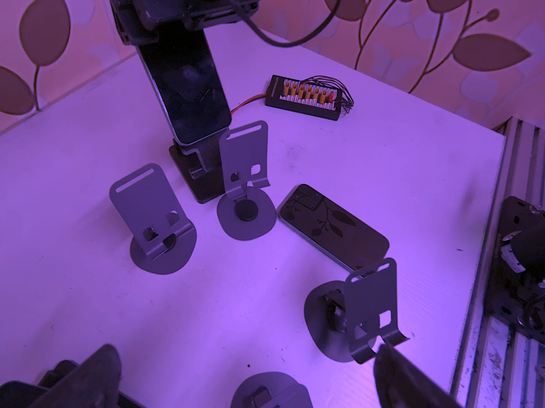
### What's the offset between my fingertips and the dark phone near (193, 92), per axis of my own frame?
6 centimetres to the left, then 7 centimetres up, then 23 centimetres forward

